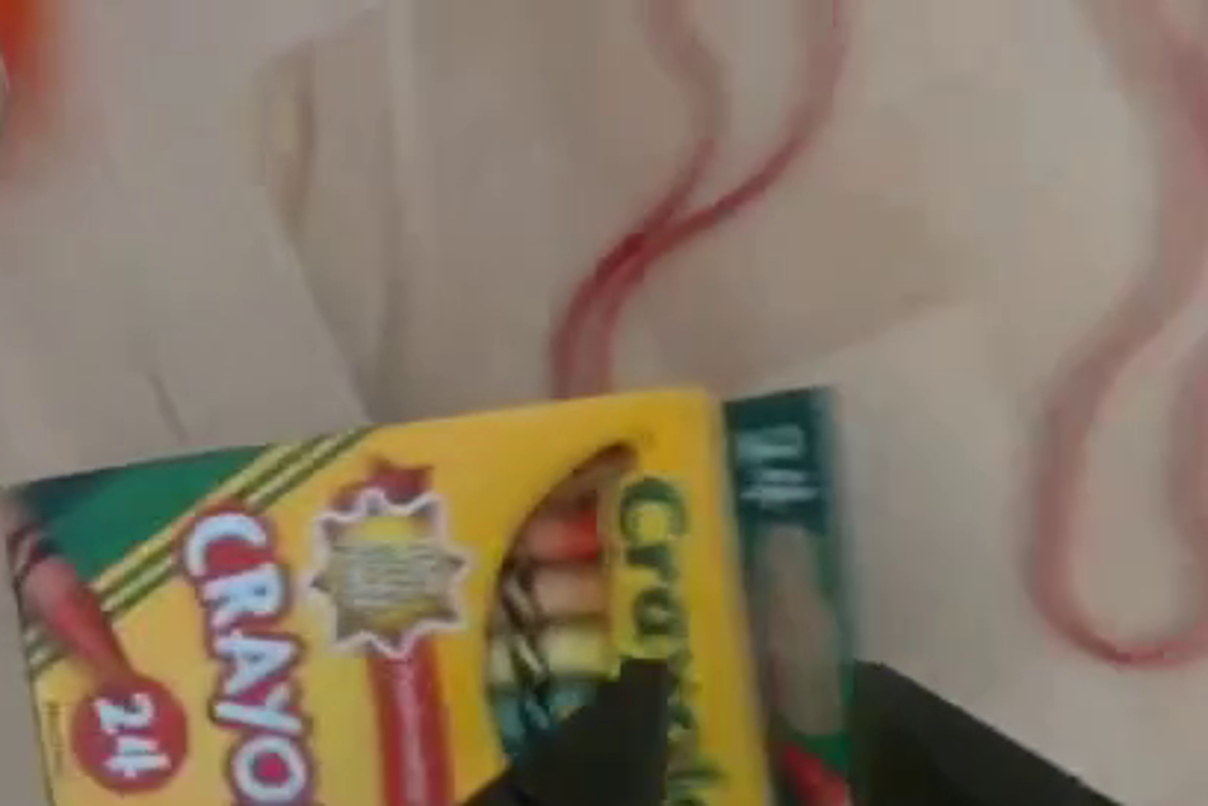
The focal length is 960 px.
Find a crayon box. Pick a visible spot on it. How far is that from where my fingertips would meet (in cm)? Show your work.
Where the fingertips would meet: at (774, 697), depth: about 10.9 cm
Crayon box: at (332, 606), depth: about 12.0 cm
Ahead = object depth - fingertip depth = 12.0 - 10.9 = 1.1 cm
Right of the fingertips: about -5.4 cm
Down from the fingertips: about -0.9 cm
Distance = sqrt(ahead^2 + right^2 + down^2) = sqrt(1.1^2 + (-5.4)^2 + (-0.9)^2) = 5.6 cm
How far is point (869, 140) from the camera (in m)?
0.149
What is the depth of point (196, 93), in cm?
15.0
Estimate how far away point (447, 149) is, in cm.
15.0
